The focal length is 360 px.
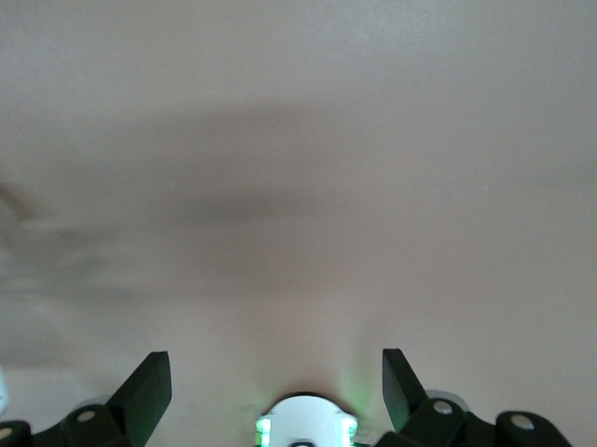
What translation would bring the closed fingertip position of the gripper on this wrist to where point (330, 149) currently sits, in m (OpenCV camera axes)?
(0.051, -0.161, 0.320)

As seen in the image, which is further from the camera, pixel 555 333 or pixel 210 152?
pixel 555 333

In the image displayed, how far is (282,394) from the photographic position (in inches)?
26.93

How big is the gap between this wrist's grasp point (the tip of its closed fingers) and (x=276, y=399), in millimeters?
594

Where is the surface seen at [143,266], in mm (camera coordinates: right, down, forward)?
(-252, 67, 574)

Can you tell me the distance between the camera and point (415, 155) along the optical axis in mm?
482

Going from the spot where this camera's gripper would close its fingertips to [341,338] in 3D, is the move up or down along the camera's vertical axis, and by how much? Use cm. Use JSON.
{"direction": "down", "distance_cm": 13.6}

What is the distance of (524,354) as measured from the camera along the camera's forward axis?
24.32 inches

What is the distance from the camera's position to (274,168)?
0.498 m

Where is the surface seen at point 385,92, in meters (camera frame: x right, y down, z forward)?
(0.106, -0.166, 0.451)

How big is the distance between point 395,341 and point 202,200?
15.56 inches

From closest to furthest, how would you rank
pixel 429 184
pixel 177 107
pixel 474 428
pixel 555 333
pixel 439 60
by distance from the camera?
pixel 474 428 < pixel 439 60 < pixel 177 107 < pixel 429 184 < pixel 555 333

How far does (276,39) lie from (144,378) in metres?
0.412

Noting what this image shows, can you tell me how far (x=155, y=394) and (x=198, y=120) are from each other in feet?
1.325

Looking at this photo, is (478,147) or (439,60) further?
(478,147)

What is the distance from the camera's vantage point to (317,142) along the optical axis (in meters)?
0.481

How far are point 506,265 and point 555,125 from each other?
21.1cm

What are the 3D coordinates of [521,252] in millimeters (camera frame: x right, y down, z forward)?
(331, 42, 536)

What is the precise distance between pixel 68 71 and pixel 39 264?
318 mm

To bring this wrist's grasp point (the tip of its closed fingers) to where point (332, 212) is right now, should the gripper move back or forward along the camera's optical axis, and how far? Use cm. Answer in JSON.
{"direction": "forward", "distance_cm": 35.8}

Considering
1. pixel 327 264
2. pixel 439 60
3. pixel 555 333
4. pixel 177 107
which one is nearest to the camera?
pixel 439 60

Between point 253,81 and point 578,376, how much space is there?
0.735 meters

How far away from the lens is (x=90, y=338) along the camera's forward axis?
0.644 metres

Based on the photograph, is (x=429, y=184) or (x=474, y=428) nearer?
(x=474, y=428)

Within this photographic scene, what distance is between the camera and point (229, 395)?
2.268 feet

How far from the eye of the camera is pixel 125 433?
11.4 cm

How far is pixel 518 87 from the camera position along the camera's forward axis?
1.448ft
